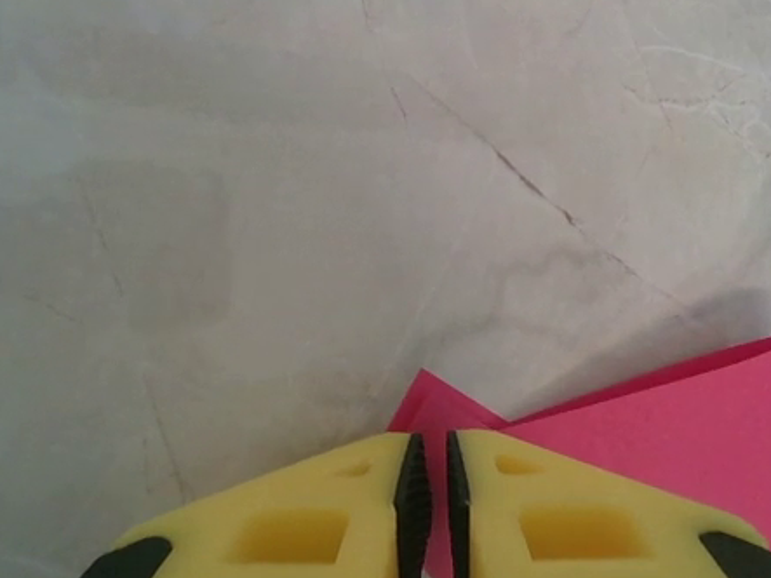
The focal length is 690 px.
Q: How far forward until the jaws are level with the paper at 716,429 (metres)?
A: 0.017 m
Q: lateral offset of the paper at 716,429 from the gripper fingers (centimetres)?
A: 4.8 cm to the right
